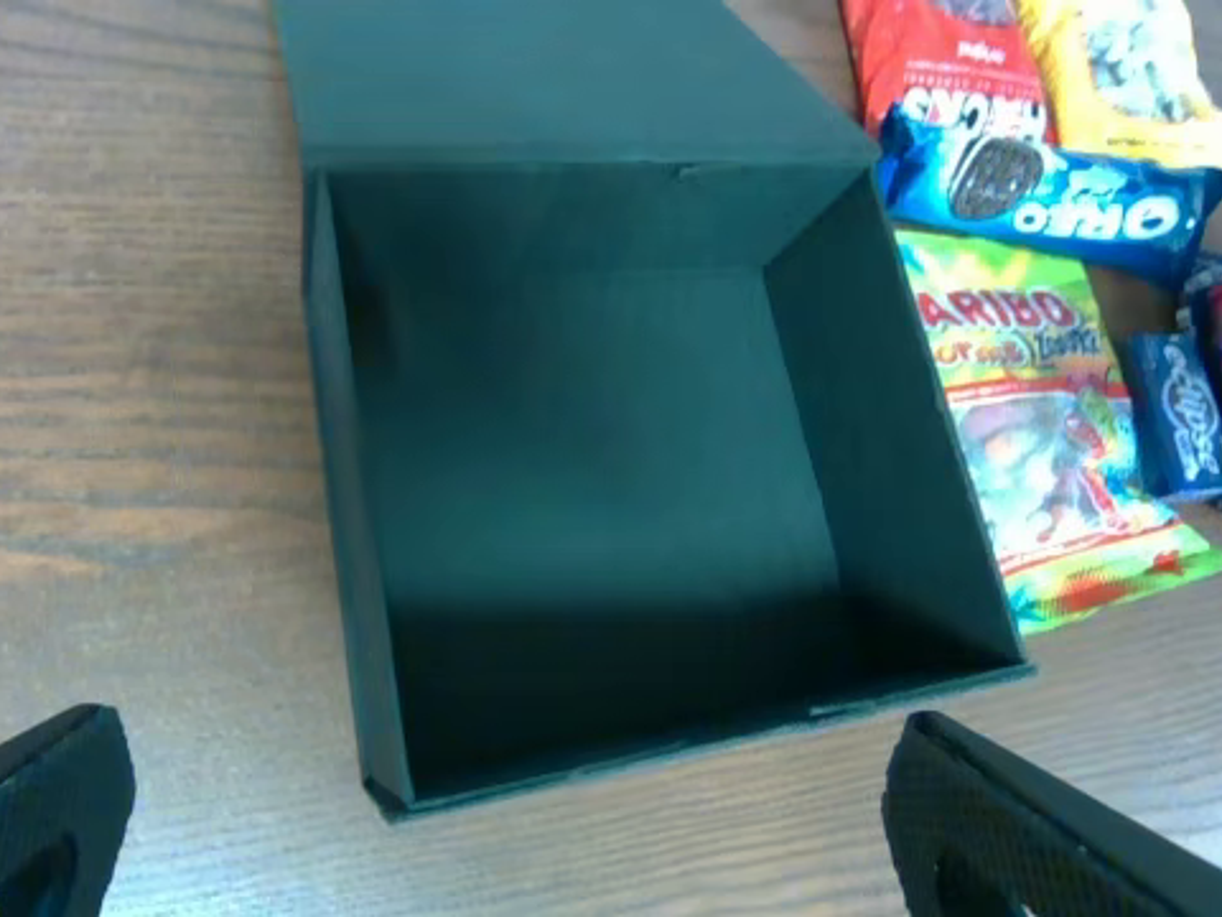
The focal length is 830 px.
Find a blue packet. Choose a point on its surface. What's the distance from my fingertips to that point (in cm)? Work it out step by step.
Where the fingertips would meet: pixel (494, 752), depth ≈ 9.5 cm
Blue packet: pixel (1111, 212), depth ≈ 37.5 cm
Ahead = object depth - fingertip depth = 37.5 - 9.5 = 28.0 cm
Right of the fingertips ≈ 28.0 cm
Down from the fingertips ≈ -14.7 cm
Straight-line distance = √(ahead² + right² + down²) = √(28.0² + 28.0² + (-14.7)²) = 42.2 cm
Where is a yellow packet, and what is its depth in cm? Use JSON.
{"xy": [1111, 47], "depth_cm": 42.5}
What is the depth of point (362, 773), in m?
0.269
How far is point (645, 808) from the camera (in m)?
0.289
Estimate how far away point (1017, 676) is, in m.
0.249
